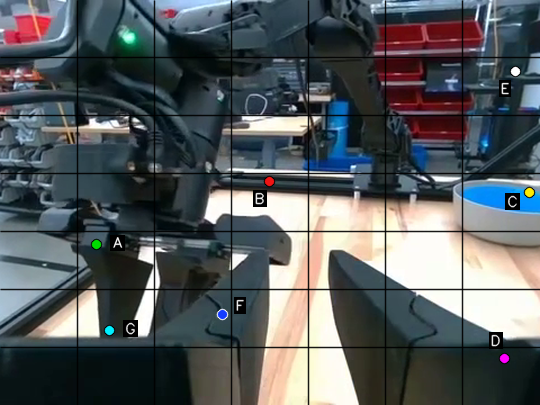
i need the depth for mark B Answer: Roughly 0.856 m from the viewpoint.
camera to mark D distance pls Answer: Around 0.037 m.
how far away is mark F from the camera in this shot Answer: 0.067 m from the camera.
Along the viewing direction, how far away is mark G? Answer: Depth: 0.239 m.
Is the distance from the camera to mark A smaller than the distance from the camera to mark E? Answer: yes
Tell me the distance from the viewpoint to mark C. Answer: Its depth is about 0.604 m.
